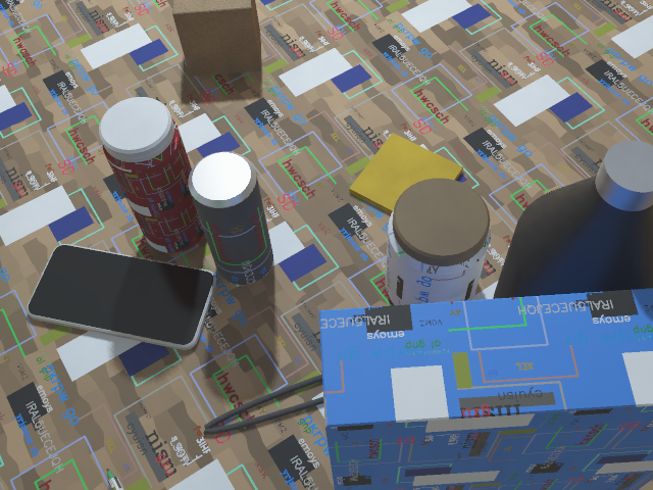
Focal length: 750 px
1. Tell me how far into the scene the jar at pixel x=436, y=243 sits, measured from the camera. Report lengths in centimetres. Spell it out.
fifty-six centimetres
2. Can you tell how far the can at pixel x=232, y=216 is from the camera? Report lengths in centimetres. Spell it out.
fifty-eight centimetres
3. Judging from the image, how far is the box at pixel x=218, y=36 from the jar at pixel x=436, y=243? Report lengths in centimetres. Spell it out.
thirty-five centimetres
